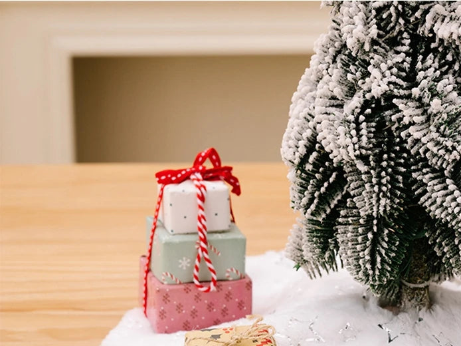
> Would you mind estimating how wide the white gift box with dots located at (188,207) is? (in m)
Roughly 0.043 m.
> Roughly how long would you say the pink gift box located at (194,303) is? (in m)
Roughly 0.069 m.
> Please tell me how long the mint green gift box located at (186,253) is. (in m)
Roughly 0.058 m.
